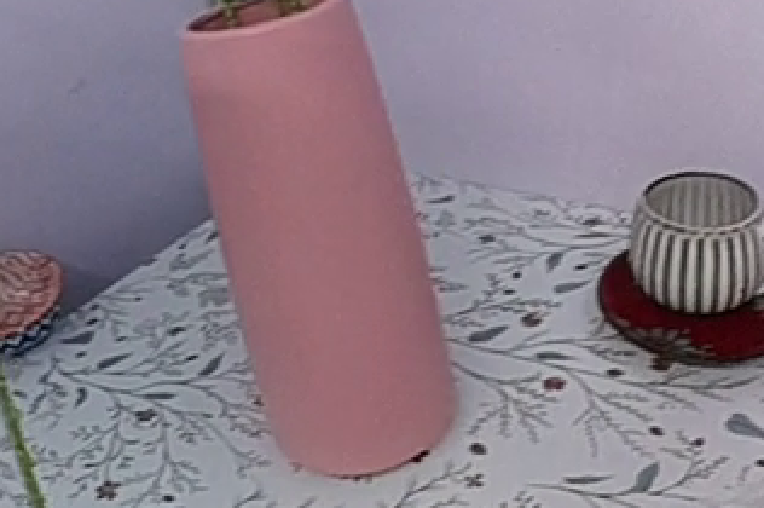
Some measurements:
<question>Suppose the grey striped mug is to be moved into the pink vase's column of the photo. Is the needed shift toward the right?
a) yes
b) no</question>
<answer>b</answer>
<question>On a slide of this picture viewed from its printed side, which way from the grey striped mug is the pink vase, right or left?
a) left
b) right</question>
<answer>a</answer>
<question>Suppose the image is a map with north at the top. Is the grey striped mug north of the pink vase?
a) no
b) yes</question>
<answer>a</answer>
